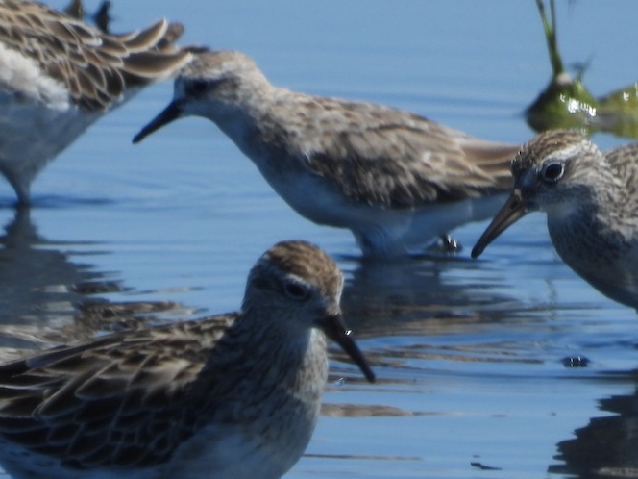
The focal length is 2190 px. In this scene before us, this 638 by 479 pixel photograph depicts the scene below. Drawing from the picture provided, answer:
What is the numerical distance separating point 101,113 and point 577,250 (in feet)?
15.4

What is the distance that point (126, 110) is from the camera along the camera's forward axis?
1717 centimetres

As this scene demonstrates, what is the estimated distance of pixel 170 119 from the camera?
46.9 feet

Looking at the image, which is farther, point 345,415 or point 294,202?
point 294,202

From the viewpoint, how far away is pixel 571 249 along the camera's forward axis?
11.2 m

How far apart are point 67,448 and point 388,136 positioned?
6.08m

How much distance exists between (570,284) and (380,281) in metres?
1.12

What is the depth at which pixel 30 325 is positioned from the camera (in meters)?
11.3

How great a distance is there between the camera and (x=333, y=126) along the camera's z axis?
13.9 metres

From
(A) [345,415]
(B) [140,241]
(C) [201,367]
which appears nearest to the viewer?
(C) [201,367]

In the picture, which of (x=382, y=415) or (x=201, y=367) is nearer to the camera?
(x=201, y=367)

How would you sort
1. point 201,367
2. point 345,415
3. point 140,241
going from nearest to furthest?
point 201,367
point 345,415
point 140,241

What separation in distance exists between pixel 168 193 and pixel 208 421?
644 centimetres

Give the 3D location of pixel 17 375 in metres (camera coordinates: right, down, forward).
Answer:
(-1.17, 0.53, 8.54)

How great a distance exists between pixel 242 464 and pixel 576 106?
8455 mm

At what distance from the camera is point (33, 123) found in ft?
46.3

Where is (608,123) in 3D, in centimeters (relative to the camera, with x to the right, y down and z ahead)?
(210, -84, 1592)

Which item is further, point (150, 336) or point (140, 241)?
point (140, 241)

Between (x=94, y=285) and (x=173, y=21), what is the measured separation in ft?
14.7

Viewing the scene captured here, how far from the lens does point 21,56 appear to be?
1416 cm

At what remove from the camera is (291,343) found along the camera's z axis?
7972mm

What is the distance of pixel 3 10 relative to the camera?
47.4 feet

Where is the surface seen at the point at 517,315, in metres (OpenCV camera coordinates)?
(1.07, 0.41, 11.75)
